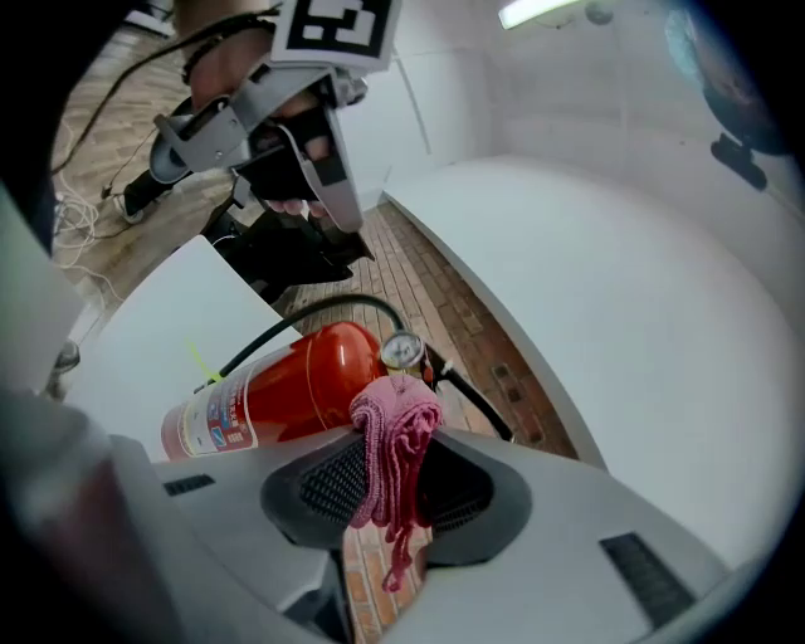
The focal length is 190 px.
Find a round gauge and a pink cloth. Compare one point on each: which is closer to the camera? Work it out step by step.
Round gauge: pixel (404, 350), depth: about 15.8 cm
Pink cloth: pixel (398, 413), depth: about 9.4 cm
Compare the depths: 9.4 < 15.8
Answer: pink cloth
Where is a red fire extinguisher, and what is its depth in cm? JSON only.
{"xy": [294, 393], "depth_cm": 13.9}
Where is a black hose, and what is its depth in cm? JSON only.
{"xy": [350, 298], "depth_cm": 24.7}
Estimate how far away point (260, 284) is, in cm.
80.3
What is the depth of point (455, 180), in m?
1.288
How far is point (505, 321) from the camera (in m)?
0.482
